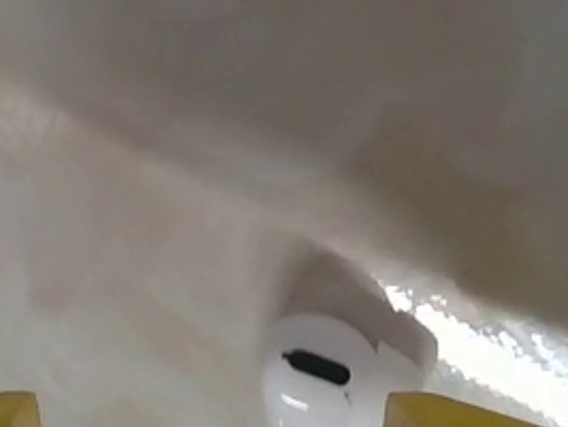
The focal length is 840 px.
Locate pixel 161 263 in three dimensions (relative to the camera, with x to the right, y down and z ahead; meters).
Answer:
(-0.019, 0.008, 0.130)

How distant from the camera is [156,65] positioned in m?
0.119

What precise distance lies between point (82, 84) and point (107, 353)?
0.149 feet

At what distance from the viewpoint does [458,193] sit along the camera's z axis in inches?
4.35

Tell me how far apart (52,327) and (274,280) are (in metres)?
0.043

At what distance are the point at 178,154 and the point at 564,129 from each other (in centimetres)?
5.3

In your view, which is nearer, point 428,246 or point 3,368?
point 428,246

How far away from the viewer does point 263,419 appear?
133 millimetres

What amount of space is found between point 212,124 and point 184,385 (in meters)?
0.044

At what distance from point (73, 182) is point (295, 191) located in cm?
3.7

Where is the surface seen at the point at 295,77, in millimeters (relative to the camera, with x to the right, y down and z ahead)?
(1, -18, 113)

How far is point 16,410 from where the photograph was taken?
85mm

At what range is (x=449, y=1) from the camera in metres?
0.102

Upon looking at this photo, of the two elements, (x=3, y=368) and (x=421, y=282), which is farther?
(x=3, y=368)

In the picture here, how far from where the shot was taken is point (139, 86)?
0.121 m

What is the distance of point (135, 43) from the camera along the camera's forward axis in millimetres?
119

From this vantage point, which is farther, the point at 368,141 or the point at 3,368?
the point at 3,368

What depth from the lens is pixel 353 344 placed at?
0.119m

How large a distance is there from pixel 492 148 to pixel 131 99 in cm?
5.1

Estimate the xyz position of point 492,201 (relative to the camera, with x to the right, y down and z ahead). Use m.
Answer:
(0.026, -0.002, 0.109)

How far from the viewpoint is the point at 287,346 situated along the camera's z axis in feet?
0.394
